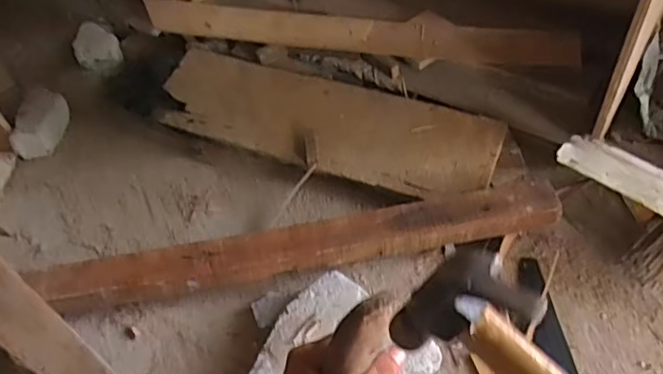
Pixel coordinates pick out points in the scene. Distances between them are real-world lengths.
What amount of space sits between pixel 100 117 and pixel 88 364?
598 mm

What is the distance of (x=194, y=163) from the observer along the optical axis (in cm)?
104.1

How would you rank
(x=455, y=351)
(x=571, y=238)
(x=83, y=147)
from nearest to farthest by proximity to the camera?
1. (x=455, y=351)
2. (x=571, y=238)
3. (x=83, y=147)

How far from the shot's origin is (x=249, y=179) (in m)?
1.002

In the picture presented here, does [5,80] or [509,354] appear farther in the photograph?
[5,80]

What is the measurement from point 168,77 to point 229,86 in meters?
0.133

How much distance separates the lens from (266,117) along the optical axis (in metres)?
1.048

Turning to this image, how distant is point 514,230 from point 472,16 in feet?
1.475

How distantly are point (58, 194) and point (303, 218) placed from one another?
45.2 cm

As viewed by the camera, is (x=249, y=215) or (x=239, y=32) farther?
(x=239, y=32)

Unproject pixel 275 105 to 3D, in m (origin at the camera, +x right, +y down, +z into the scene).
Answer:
(-0.107, -0.154, 1.059)

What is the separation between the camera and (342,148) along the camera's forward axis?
982mm

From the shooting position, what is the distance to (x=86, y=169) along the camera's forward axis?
105.4 centimetres

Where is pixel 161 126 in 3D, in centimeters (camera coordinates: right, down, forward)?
(-33.1, -11.8, 109.1)

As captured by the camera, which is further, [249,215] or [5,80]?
[5,80]

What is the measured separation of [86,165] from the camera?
106.0 cm

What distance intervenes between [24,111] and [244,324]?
24.48 inches

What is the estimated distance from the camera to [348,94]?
105.9 cm

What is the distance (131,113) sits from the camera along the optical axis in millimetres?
1127

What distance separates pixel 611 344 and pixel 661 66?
576 mm

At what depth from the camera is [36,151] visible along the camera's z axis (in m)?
1.066

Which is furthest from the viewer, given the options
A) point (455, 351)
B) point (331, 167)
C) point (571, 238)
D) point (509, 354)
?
point (331, 167)

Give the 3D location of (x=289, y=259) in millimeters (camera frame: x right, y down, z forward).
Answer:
(-62, 106, 815)
